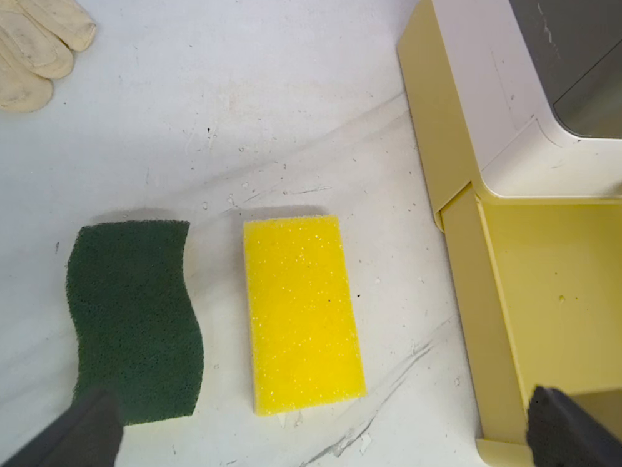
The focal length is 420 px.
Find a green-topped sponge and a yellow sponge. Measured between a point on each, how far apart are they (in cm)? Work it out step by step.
Green-topped sponge: pixel (128, 297), depth ≈ 25.5 cm
Yellow sponge: pixel (307, 368), depth ≈ 26.2 cm
Difference in the image plane ≈ 11.6 cm
Depth difference = 26.2 − 25.5 = 0.7 cm
Total distance = √(difference in the image plane² + depth difference²) = √(11.6² + 0.7²) = 11.6 cm
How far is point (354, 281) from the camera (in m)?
0.315
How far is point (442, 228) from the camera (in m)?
0.343
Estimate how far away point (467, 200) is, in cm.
30.6
